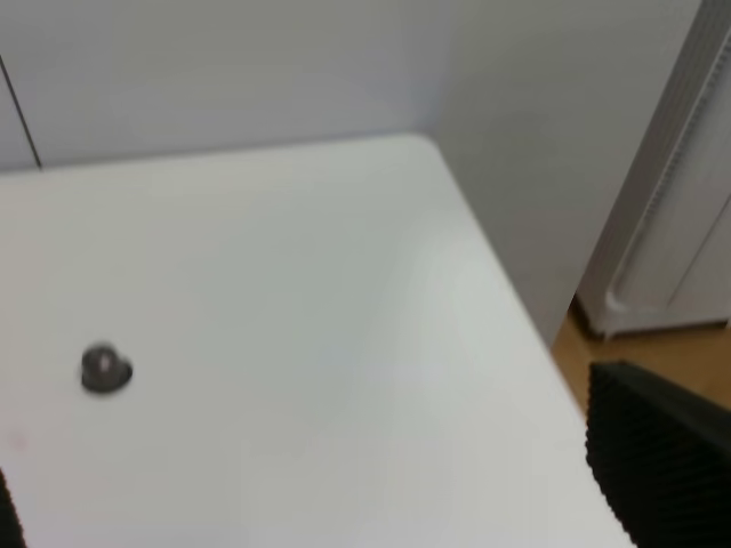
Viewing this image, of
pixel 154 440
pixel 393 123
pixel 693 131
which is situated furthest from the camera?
pixel 693 131

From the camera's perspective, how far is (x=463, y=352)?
0.528 metres

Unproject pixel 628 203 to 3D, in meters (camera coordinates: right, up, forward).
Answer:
(0.438, 0.120, 1.176)

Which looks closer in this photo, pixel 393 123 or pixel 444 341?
pixel 444 341

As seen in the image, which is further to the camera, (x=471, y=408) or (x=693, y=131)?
(x=693, y=131)

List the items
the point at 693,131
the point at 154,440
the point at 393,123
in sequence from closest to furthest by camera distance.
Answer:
the point at 154,440 < the point at 393,123 < the point at 693,131

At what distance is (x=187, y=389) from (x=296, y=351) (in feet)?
0.269

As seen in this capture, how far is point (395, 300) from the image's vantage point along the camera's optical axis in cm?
56.5

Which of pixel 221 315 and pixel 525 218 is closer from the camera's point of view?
pixel 221 315

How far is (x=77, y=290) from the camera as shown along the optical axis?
0.545 m

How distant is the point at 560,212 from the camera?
0.910 metres

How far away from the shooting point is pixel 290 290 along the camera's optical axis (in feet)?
1.853

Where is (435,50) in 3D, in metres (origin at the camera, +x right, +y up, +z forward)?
(0.066, 0.218, 0.680)

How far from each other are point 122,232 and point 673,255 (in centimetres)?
97.8

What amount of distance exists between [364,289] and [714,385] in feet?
3.437

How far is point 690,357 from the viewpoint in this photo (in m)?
1.394

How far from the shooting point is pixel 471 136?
30.42 inches

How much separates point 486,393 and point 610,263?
0.849 m

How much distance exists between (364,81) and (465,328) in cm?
28.8

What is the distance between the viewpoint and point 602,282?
1.304 m

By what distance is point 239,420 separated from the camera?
46.3 cm

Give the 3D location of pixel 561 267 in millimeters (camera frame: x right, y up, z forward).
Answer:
(278, 11, 1003)

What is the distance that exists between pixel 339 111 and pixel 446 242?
19.0cm
